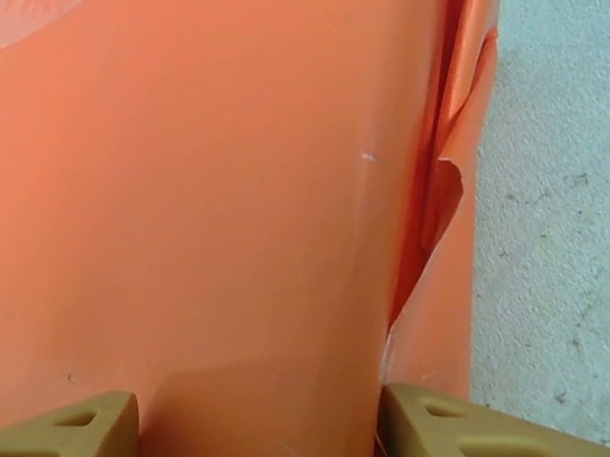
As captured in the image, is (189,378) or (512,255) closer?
(189,378)

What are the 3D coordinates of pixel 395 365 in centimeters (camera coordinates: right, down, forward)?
(1.5, 2.3, 9.0)

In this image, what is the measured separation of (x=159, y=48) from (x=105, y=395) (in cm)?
6.7

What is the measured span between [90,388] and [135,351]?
1.3 cm

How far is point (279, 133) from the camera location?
0.297ft

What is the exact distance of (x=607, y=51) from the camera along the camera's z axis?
14.1cm

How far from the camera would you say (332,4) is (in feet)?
0.299

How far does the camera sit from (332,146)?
87mm

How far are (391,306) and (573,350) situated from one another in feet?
0.232

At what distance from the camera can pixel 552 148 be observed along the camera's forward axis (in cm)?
14.2

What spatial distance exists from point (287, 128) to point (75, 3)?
68mm

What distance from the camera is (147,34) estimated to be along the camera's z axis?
106 mm

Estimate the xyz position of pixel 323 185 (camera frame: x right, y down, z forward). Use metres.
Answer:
(0.003, -0.007, 0.086)

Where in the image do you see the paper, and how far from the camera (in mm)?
[162, 165], 99 mm

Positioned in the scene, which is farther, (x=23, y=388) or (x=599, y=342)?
(x=599, y=342)

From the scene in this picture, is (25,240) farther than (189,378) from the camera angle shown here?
Yes

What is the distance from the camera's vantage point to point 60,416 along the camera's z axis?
77 mm

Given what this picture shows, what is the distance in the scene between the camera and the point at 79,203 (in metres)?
0.106
